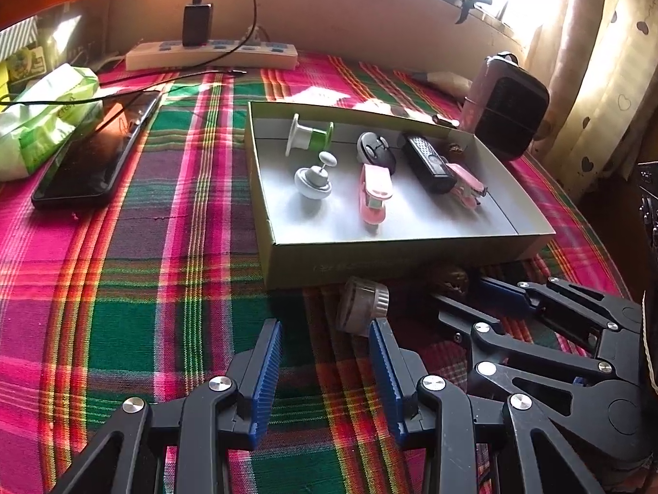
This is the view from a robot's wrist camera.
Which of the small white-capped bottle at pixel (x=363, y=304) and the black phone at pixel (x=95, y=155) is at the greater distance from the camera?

the black phone

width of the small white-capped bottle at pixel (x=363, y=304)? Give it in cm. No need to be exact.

around 2 cm

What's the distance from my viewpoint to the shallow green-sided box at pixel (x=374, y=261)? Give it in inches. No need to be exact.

around 6 in

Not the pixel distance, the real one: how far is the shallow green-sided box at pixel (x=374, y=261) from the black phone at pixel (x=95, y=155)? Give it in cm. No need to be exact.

around 22 cm

